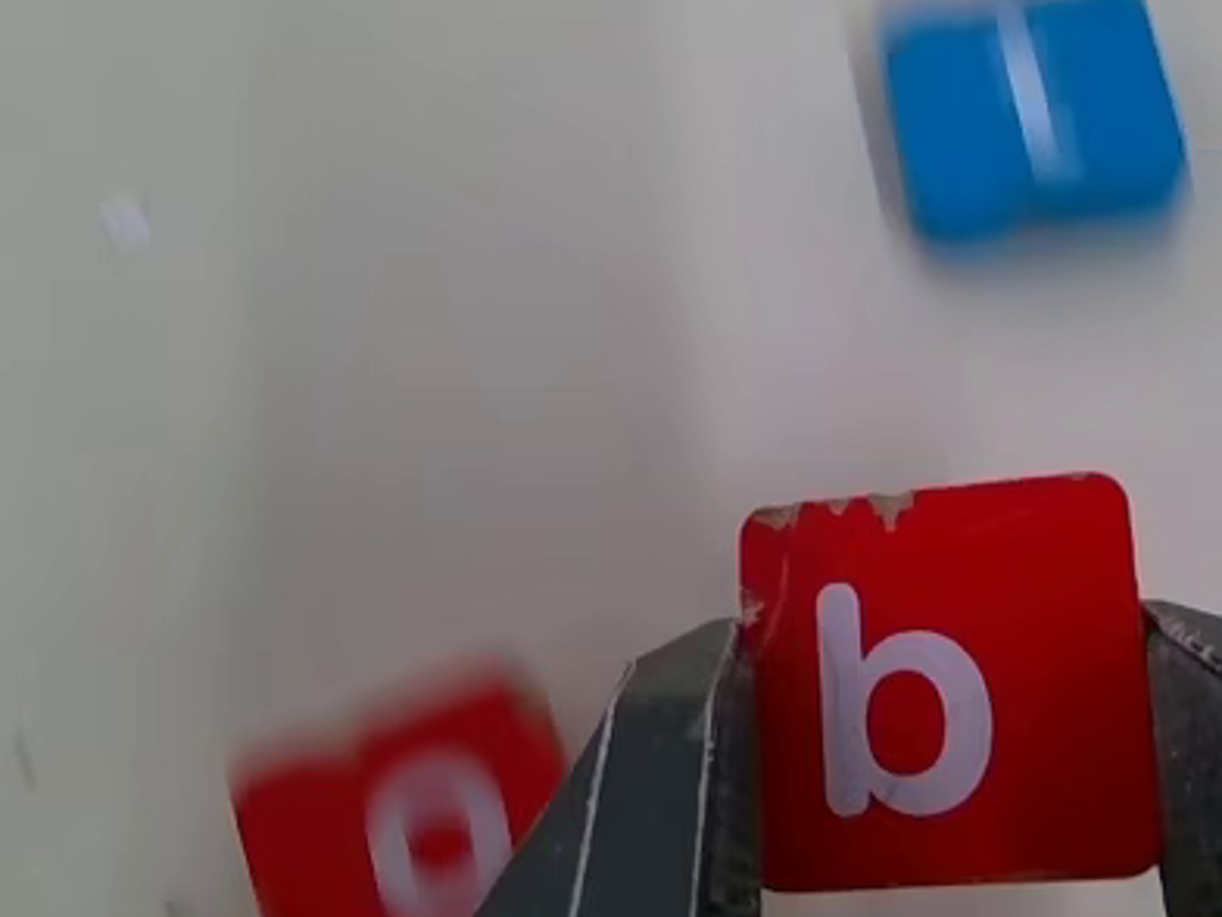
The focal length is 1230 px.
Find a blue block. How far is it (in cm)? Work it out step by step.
Location: (1030, 101)
Opposite edges: (895, 128), (1162, 82)
Apparent size = √((1162 - 895)² + (128 - 82)²) = 271 px
Physical size ≈ 3.2 cm
Distance = focal length · physical size / apparent size = 1230 · 3.2 / 271 = 14.5 cm
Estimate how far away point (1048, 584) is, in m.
0.10
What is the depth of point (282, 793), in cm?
12.1
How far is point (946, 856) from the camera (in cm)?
9.6
